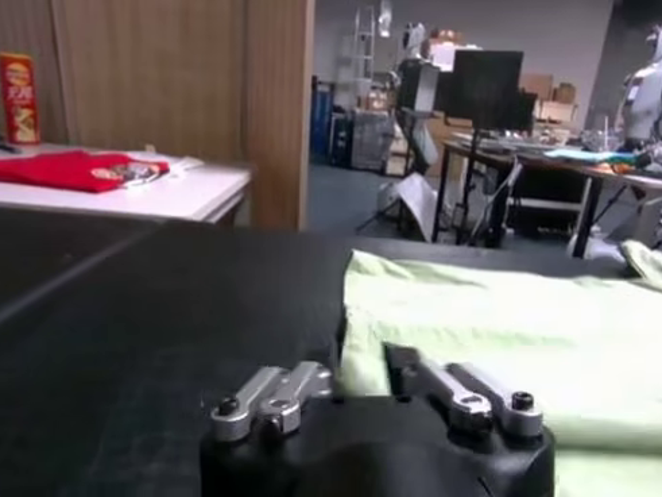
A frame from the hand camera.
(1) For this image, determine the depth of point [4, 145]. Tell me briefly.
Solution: Depth: 97.4 centimeters.
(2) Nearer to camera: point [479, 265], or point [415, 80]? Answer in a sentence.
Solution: Point [479, 265] is nearer.
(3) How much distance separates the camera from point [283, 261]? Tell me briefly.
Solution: About 46.9 centimeters from the camera.
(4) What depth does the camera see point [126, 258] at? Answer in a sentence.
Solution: The camera is 44.4 centimeters from point [126, 258].
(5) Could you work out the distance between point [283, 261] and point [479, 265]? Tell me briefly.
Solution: About 22.6 centimeters.
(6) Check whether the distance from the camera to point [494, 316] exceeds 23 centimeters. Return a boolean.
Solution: True
